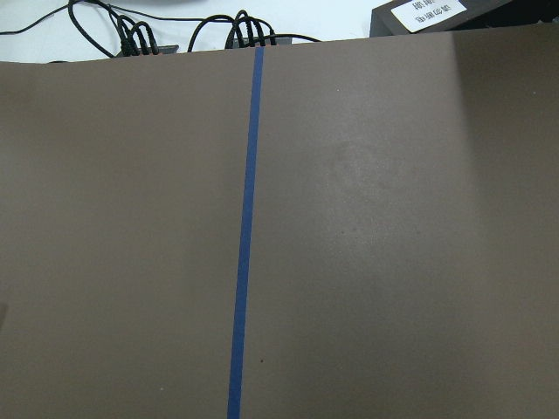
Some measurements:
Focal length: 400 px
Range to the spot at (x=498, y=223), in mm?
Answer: 355 mm
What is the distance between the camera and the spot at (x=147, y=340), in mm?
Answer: 348 mm
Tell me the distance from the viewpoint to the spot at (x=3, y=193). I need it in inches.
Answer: 16.9 in
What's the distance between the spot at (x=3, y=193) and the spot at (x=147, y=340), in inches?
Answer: 9.3 in
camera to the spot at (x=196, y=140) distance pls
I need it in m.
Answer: 0.429 m
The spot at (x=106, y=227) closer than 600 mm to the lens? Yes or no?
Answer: Yes
